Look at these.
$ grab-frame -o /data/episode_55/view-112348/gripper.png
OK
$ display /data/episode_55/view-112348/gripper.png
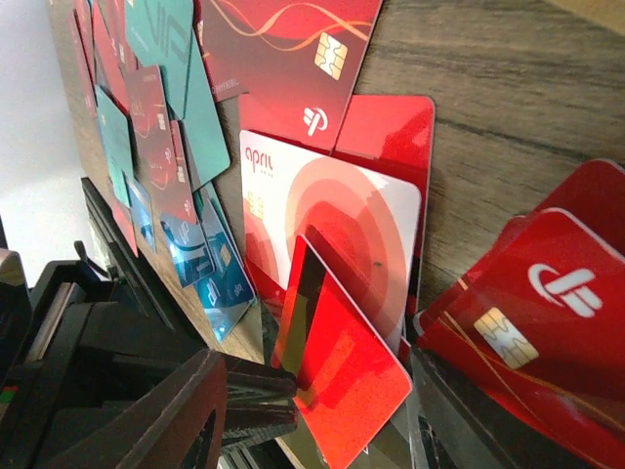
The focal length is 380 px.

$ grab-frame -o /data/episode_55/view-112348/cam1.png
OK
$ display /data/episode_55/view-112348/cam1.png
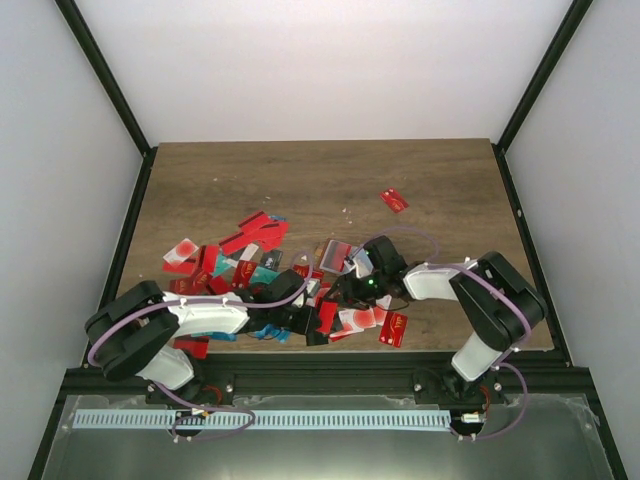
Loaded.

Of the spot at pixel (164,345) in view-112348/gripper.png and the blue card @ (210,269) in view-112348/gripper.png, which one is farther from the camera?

Farther: the blue card @ (210,269) in view-112348/gripper.png

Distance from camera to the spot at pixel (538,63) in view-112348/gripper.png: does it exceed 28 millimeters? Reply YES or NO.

YES

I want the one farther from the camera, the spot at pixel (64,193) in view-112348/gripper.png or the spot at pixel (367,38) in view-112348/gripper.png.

The spot at pixel (64,193) in view-112348/gripper.png, I'd say.

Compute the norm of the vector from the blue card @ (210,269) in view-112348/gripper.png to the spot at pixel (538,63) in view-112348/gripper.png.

I'd say 178 millimeters.

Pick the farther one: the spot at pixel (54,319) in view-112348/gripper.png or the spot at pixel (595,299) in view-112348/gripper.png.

The spot at pixel (54,319) in view-112348/gripper.png is deeper.

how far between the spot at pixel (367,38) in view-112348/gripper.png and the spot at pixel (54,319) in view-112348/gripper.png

Best guess: 148 millimeters.

